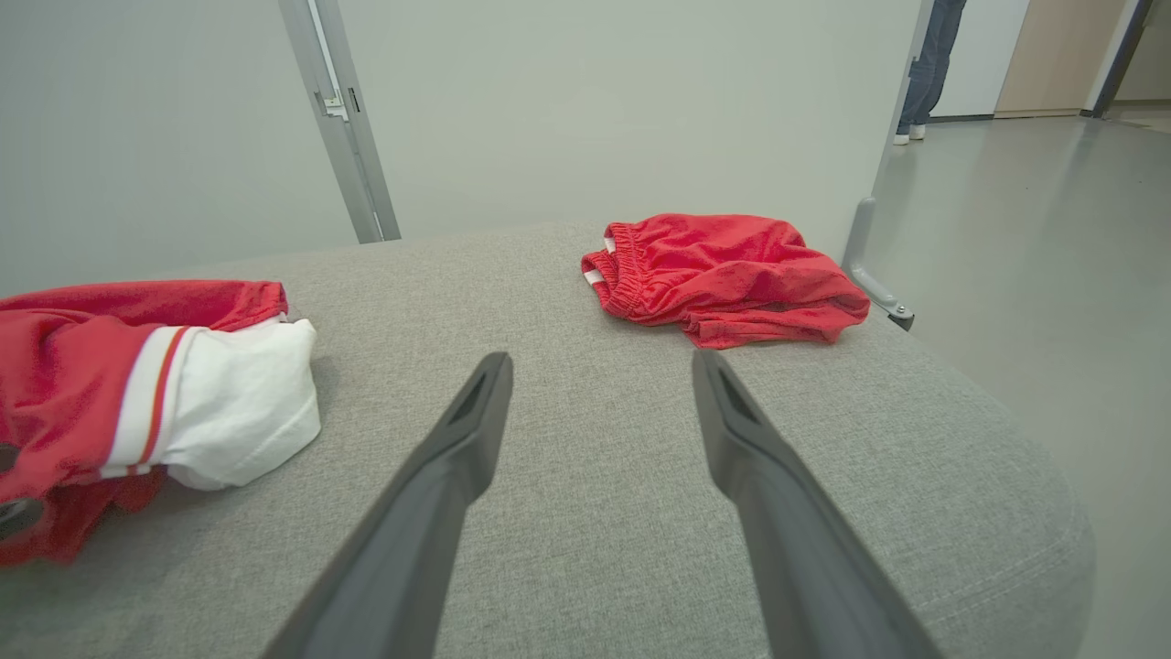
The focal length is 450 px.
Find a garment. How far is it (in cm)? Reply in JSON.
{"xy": [721, 273], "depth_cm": 30.2}
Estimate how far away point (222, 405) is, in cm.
21.1
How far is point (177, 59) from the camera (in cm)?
56.0
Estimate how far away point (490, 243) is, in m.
0.442
